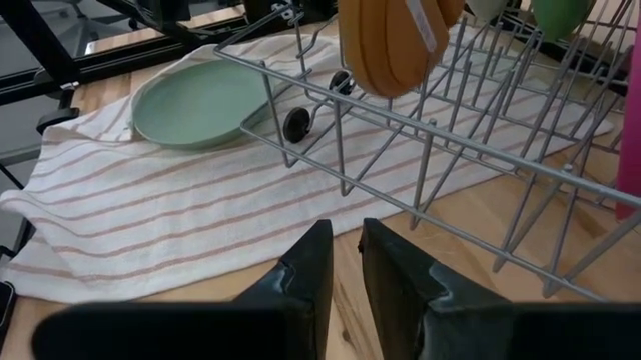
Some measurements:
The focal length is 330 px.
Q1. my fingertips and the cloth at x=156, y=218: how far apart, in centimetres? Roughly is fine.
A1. 32 cm

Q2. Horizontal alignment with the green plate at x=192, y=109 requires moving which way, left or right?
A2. left

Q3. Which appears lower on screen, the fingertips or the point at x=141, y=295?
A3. the point at x=141, y=295

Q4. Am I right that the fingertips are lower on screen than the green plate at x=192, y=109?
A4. yes

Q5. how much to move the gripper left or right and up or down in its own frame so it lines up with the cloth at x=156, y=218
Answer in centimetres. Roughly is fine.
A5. left: 19 cm, down: 11 cm

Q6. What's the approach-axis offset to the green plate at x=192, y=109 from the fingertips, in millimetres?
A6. 385 mm

